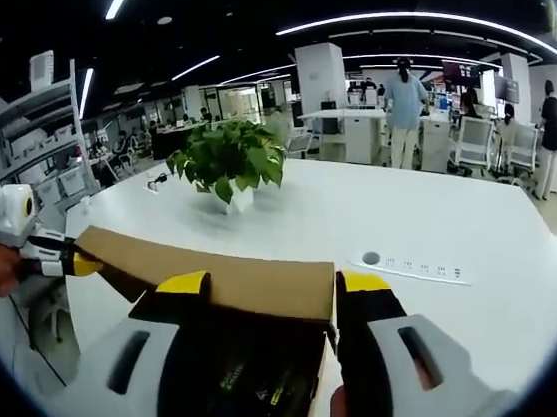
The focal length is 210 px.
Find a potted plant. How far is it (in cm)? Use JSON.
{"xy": [227, 160], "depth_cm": 56.7}
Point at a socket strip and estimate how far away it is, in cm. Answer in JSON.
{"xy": [423, 270], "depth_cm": 32.6}
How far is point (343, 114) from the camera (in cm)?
291.1
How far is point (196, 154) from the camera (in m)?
0.555
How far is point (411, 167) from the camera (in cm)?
231.6
